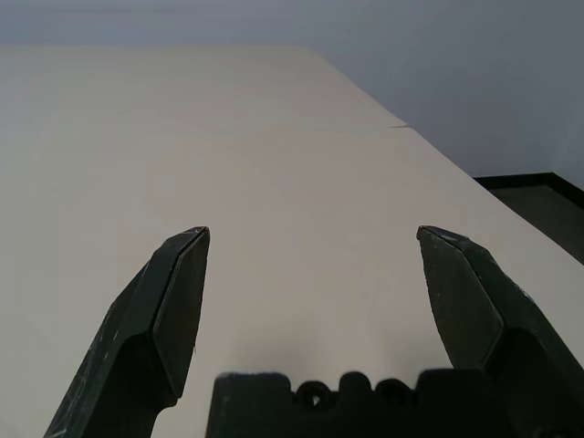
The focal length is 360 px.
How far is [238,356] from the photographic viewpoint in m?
0.182

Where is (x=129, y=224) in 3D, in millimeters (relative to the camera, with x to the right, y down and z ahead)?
(-118, 4, 270)

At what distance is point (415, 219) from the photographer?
11.23 inches

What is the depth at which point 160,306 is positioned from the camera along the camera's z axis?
0.080 metres

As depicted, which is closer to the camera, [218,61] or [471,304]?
[471,304]

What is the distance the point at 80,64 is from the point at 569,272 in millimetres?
818

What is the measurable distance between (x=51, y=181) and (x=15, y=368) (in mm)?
198

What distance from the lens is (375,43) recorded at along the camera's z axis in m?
0.991

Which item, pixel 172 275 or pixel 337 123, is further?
pixel 337 123

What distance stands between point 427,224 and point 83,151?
0.345 m

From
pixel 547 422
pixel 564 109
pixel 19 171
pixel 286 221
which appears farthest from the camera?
pixel 564 109

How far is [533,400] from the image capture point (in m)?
0.070

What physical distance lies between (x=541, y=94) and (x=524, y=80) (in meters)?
0.117

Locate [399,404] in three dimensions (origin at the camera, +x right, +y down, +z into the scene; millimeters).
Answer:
(19, 31, 60)

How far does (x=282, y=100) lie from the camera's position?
0.529 metres

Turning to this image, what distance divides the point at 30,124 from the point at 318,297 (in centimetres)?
42.4

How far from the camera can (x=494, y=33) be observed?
1.077 m

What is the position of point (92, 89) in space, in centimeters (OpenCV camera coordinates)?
(-30.2, -20.3, 55.7)

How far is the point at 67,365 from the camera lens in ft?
0.575

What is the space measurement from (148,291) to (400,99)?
1.171 metres

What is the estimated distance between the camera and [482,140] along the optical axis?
51.66 inches

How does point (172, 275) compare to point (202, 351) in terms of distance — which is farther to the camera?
point (202, 351)

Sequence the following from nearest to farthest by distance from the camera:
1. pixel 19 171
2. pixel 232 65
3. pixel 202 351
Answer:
pixel 202 351
pixel 19 171
pixel 232 65
